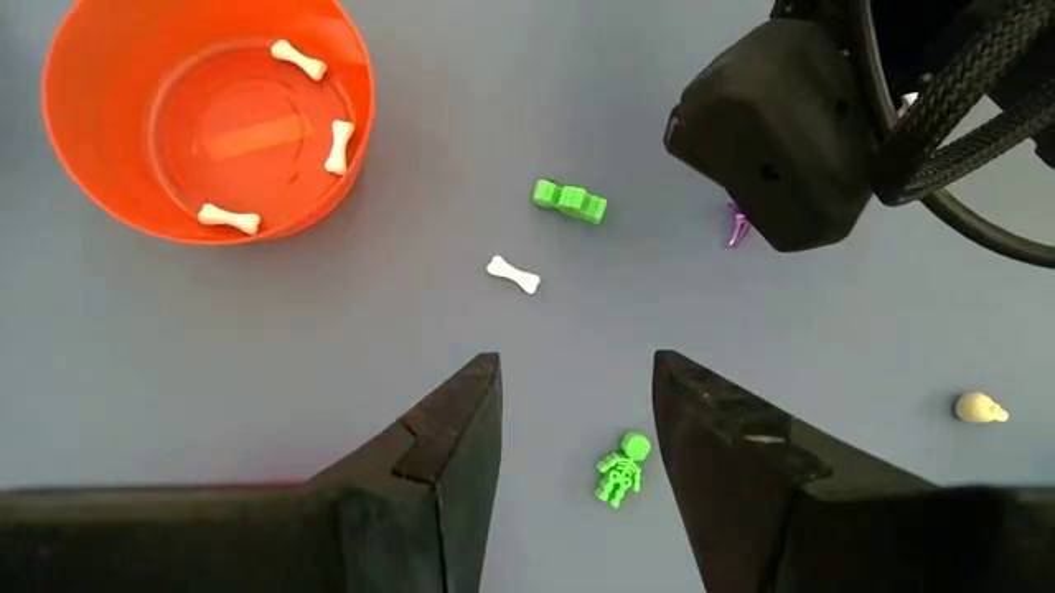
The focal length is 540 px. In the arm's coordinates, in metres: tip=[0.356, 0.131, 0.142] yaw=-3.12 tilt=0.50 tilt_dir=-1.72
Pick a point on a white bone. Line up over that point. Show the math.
White bone: pixel (500, 269)
Spot straight below the gripper: (519, 374)
Error right in the picture ≈ -0.010 m
Error up in the picture ≈ 0.049 m
Picture right, in the arm's axes = (cos(yaw), sin(yaw)) = (cos(-3.12), sin(-3.12)) = (-1.000, -0.022)
Picture up, in the arm's axes = (-sin(yaw), cos(yaw)) = (0.022, -1.000)
Move = error right × picture right + error up × picture up = -0.010 × (-1.000, -0.022) + 0.049 × (0.022, -1.000) = (0.011, -0.049) m
Target = tip + move = (0.356, 0.131) + (0.011, -0.049) = (0.367, 0.082) m
Distance to move = √(0.011² + (-0.049)²) = 0.050 m
Lined up to begin with (within 0.02 m)? 0.050 ≥ 0.02, so no
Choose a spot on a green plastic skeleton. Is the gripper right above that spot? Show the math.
Green plastic skeleton: pixel (620, 468)
Spot straight below the gripper: (519, 374)
Error right in the picture ≈ 0.046 m
Error up in the picture ≈ -0.043 m
Picture right, in the arm's axes = (cos(yaw), sin(yaw)) = (cos(-3.12), sin(-3.12)) = (-1.000, -0.022)
Picture up, in the arm's axes = (-sin(yaw), cos(yaw)) = (0.022, -1.000)
Move = error right × picture right + error up × picture up = 0.046 × (-1.000, -0.022) + (-0.043) × (0.022, -1.000) = (-0.047, 0.042) m
Target = tip + move = (0.356, 0.131) + (-0.047, 0.042) = (0.309, 0.173) m
Distance to move = √((-0.047)² + 0.042²) = 0.063 m
Lined up (within 0.02 m)? 0.063 ≥ 0.02, so no
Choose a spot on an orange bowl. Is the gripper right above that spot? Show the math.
Orange bowl: pixel (188, 121)
Spot straight below the gripper: (519, 374)
Error right in the picture ≈ -0.151 m
Error up in the picture ≈ 0.112 m
Picture right, in the arm's axes = (cos(yaw), sin(yaw)) = (cos(-3.12), sin(-3.12)) = (-1.000, -0.022)
Picture up, in the arm's axes = (-sin(yaw), cos(yaw)) = (0.022, -1.000)
Move = error right × picture right + error up × picture up = -0.151 × (-1.000, -0.022) + 0.112 × (0.022, -1.000) = (0.153, -0.109) m
Target = tip + move = (0.356, 0.131) + (0.153, -0.109) = (0.509, 0.022) m
Distance to move = √(0.153² + (-0.109)²) = 0.188 m
Lined up (within 0.02 m)? 0.188 ≥ 0.02, so no
